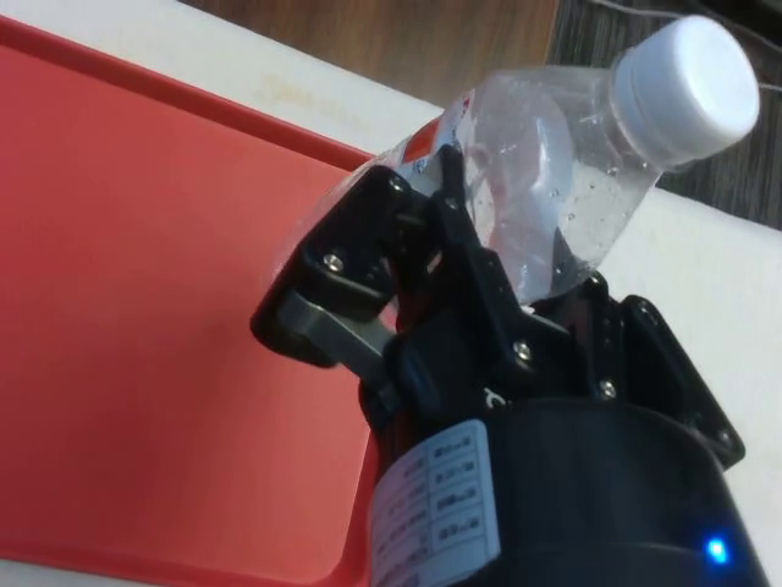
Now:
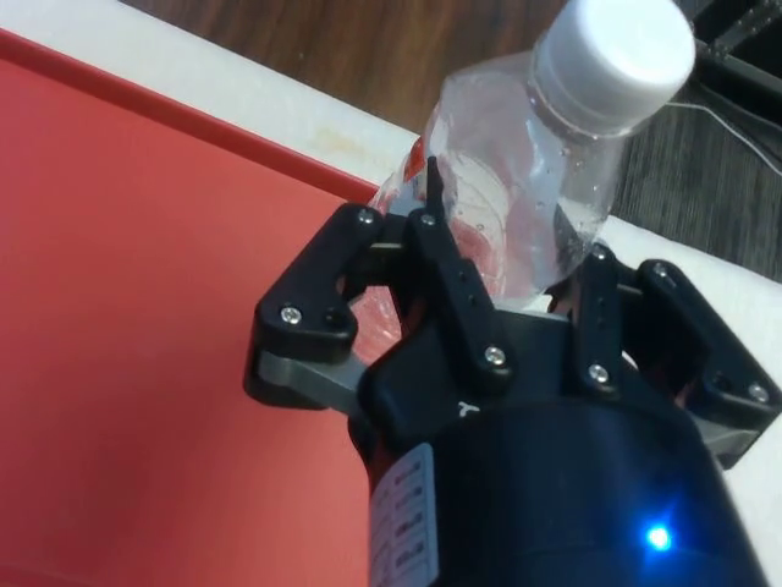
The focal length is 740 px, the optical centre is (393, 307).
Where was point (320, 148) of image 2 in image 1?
[266, 98]
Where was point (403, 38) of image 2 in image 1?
out of view
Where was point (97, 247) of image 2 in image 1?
[41, 210]
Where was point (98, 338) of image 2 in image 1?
[48, 302]
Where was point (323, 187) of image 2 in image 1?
[270, 139]
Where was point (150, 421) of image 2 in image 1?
[106, 382]
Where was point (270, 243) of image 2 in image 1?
[218, 200]
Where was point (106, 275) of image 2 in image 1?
[52, 239]
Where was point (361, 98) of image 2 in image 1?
[307, 41]
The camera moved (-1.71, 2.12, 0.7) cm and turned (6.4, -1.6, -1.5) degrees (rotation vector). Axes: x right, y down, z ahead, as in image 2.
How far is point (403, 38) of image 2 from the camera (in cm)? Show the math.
In image 1: out of view, so can't triangulate
Depth by eye ≈ 52.8 cm
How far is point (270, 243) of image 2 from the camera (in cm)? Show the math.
In image 1: (218, 200)
Lens distortion: small
Corrected for the turn = (218, 200) rotated by (-6.4, 1.6, 1.5) degrees = (243, 280)
Disparity in y = 280 − 243 = 37 px
Pixels from centre = 280 − 307 = -27 px
Depth = (focal length × move down − pixels from centre × move ahead) ÷ disparity = (740 × 2.12 − (-27) × 0.7) ÷ 37 = (1568.8 − (-18.9)) ÷ 37 = 1587.7 ÷ 37 = 42.9 cm
